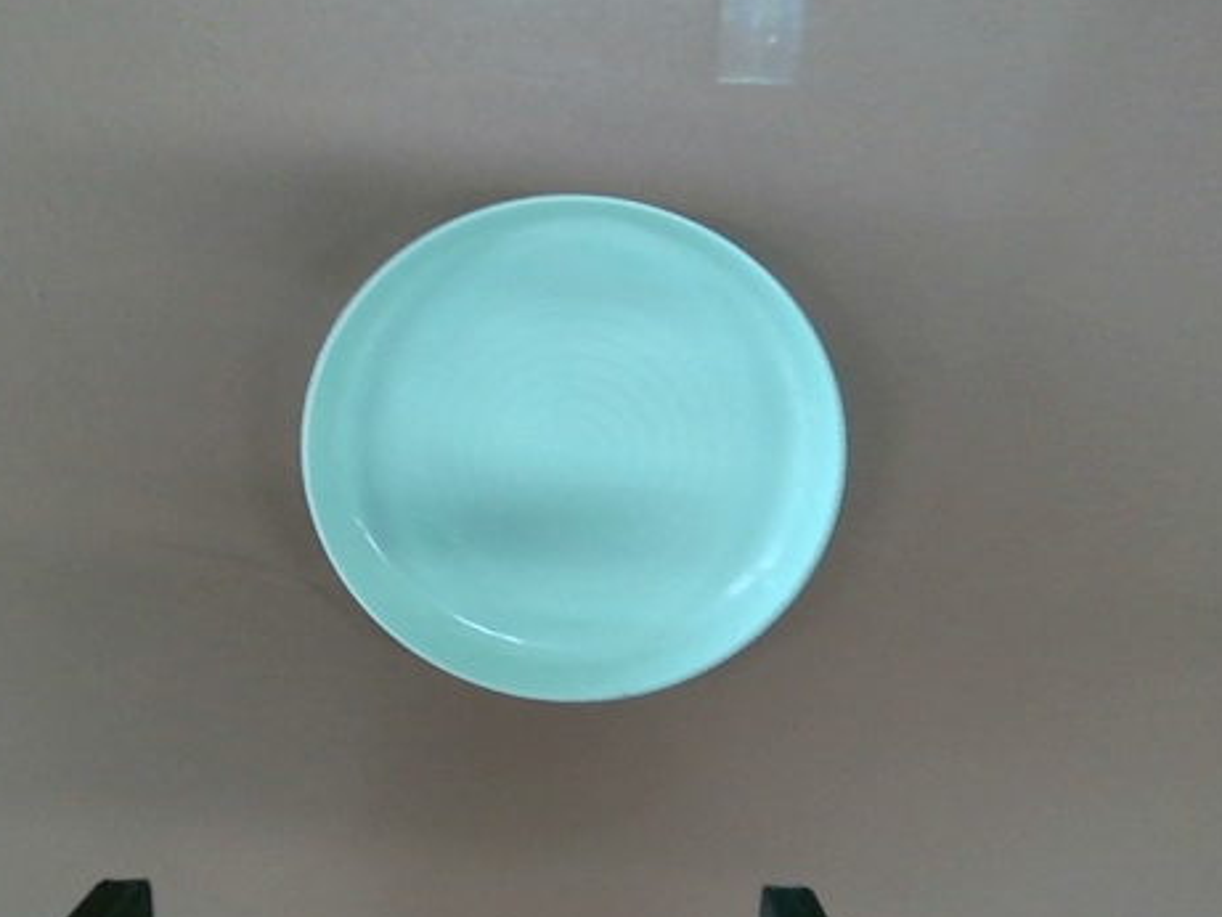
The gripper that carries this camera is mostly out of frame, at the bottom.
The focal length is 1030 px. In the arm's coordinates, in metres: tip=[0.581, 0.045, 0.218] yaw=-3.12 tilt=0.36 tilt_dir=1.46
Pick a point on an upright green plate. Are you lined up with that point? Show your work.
Upright green plate: at (573, 446)
Spot straight below the gripper: (524, 428)
Gap right in the image ≈ 0.017 m
Gap up in the image ≈ -0.006 m
Image right, in the arm's axes = (cos(yaw), sin(yaw)) = (cos(-3.12), sin(-3.12)) = (-1.000, -0.022)
Image up, in the arm's axes = (-sin(yaw), cos(yaw)) = (0.022, -1.000)
Move = gap right × image right + gap up × image up = 0.017 × (-1.000, -0.022) + (-0.006) × (0.022, -1.000) = (-0.017, 0.006) m
Target = tip + move = (0.581, 0.045) + (-0.017, 0.006) = (0.564, 0.051) m
Length of the move = √((-0.017)² + 0.006²) = 0.018 m
Lined up (within 0.02 m)? 0.018 < 0.02, so yes
